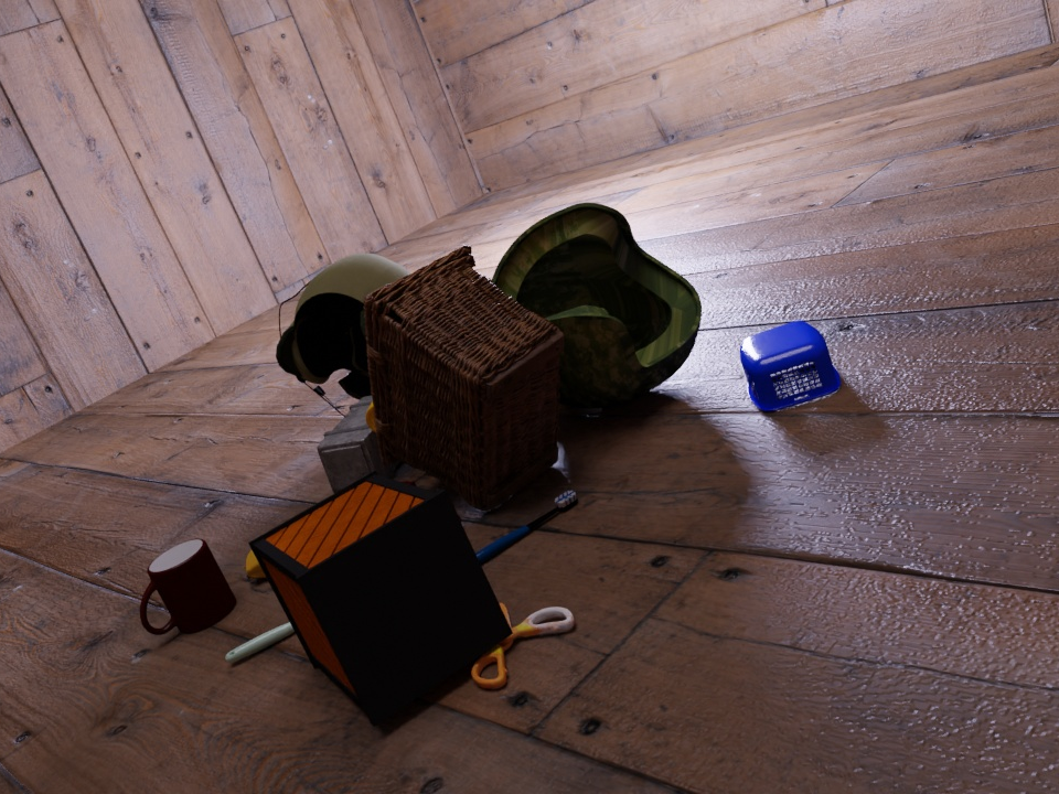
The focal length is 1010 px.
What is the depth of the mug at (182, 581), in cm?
116.6
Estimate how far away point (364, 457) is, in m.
1.325
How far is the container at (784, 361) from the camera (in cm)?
112.2
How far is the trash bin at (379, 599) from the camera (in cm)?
89.7
